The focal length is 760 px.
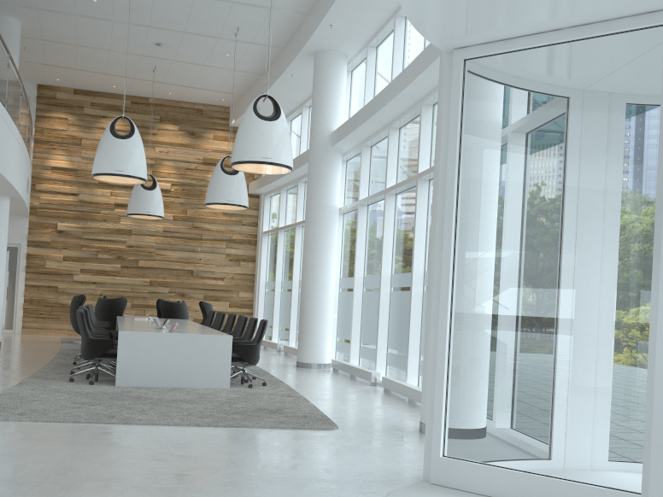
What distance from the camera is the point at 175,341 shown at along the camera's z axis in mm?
10088

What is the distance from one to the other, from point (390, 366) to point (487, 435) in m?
7.07

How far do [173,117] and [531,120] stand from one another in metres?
17.5

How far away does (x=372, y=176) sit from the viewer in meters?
13.9

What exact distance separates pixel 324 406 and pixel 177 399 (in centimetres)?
176

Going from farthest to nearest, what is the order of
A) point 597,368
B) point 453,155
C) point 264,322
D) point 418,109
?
point 418,109 > point 264,322 > point 453,155 > point 597,368

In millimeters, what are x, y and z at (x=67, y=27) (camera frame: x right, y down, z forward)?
(-5494, -4593, 16139)

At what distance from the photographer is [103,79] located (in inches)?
781

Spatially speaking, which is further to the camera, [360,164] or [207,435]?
[360,164]

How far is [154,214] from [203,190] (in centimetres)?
370

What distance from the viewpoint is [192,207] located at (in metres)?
21.4

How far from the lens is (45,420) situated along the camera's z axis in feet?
23.0

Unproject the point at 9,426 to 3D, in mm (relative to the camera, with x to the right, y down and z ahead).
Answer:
(-2851, 1579, 6659)

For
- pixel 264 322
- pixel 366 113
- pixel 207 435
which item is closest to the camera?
pixel 207 435

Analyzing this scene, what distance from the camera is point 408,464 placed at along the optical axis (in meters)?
5.94

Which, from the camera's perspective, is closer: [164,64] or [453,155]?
[453,155]

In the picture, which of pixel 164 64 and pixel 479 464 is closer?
pixel 479 464

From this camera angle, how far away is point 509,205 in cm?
518

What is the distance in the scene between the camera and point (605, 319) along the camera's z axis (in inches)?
185

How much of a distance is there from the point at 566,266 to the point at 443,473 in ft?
5.48

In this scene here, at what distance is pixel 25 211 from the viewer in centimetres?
1865

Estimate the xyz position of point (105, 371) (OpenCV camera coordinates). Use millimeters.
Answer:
(-3046, 1653, 10159)

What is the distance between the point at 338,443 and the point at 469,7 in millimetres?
3850
